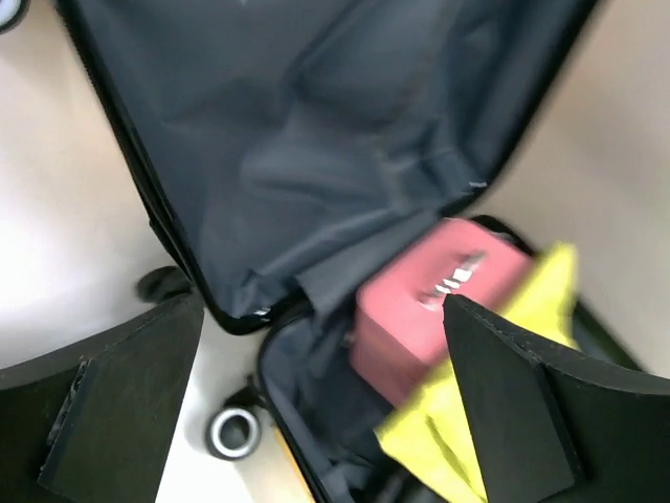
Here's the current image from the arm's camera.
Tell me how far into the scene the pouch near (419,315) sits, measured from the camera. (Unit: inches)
16.0 in.

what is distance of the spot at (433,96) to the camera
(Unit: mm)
433 mm.

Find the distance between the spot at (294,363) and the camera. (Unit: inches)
18.0 in.

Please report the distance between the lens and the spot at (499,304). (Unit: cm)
42.0 cm.

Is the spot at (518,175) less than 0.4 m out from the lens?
No.

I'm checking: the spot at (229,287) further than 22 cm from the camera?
Yes.

